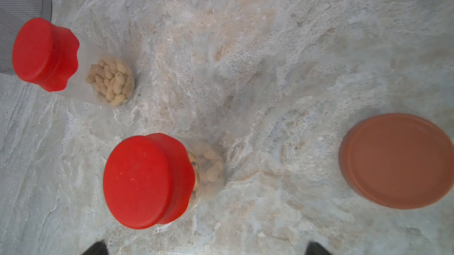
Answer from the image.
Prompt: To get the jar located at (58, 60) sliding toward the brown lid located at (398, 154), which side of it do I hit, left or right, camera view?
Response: left

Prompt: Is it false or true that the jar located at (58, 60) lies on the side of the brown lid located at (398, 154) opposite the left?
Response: false

